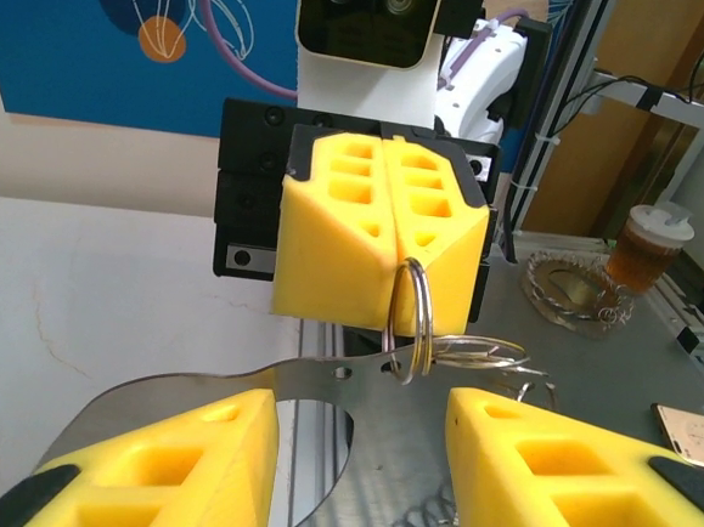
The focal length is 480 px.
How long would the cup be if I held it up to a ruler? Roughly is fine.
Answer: The maximum extent of the cup is roughly 148 millimeters.
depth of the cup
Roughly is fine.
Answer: From the lens, the cup is about 704 millimeters away.
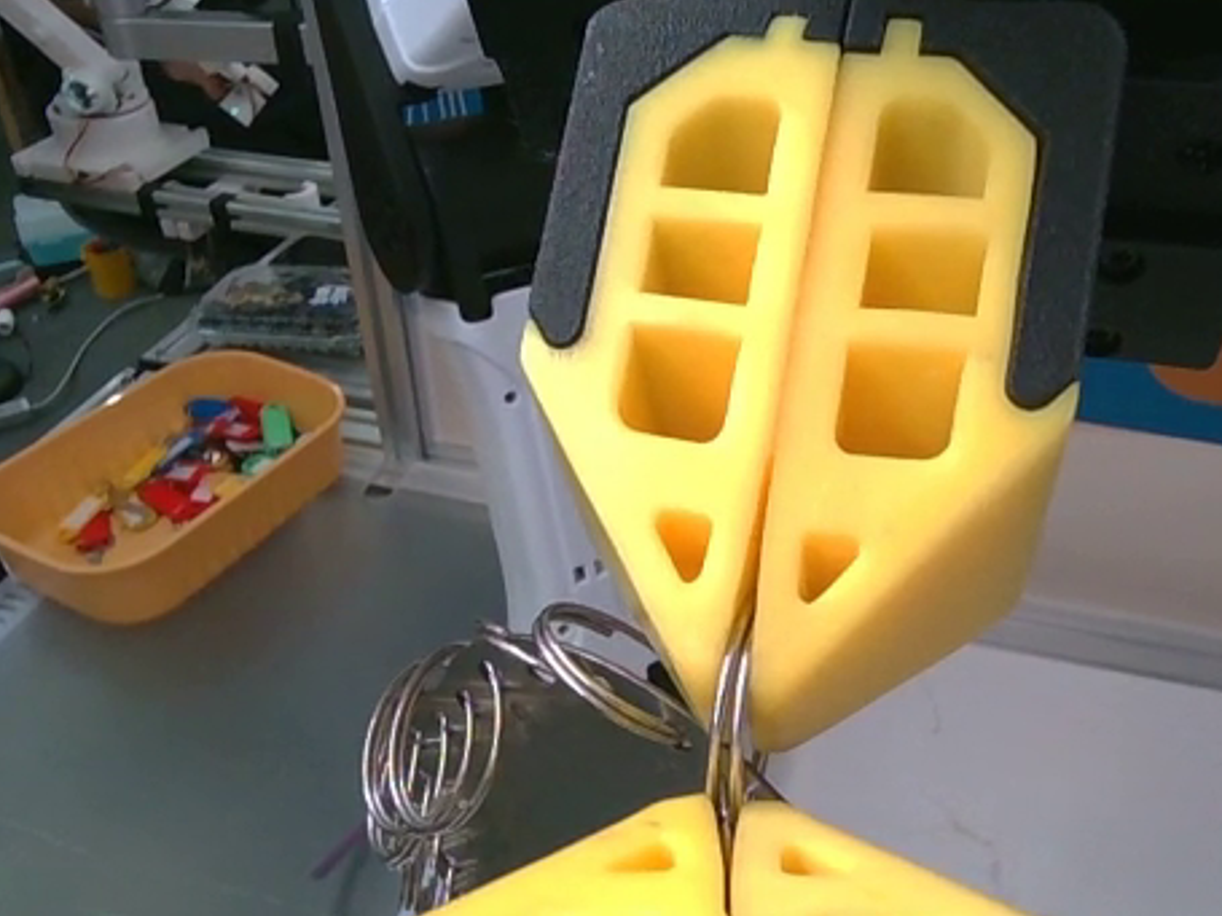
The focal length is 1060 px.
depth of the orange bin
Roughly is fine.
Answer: From the lens, the orange bin is about 678 millimeters away.
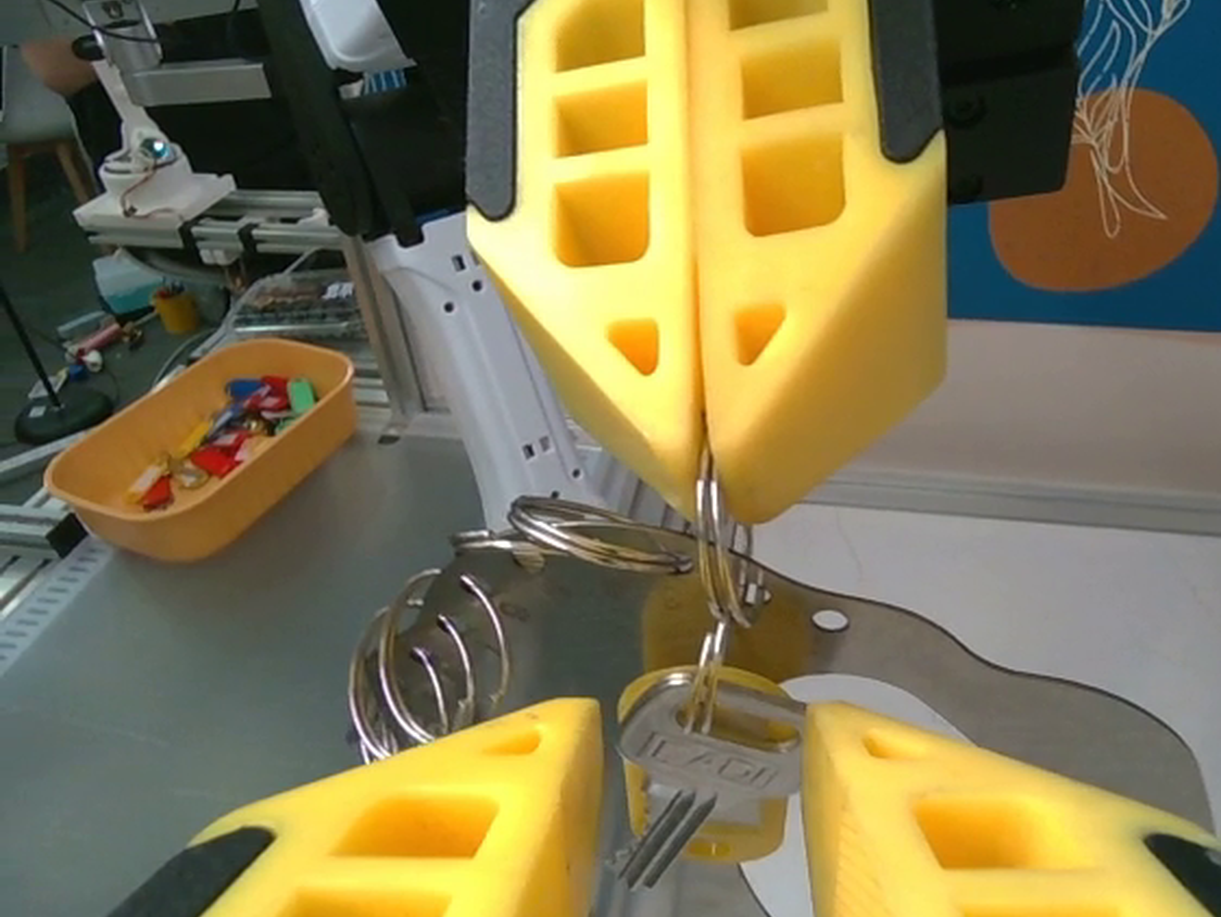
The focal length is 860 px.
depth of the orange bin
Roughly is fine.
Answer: From the lens, the orange bin is about 720 millimeters away.
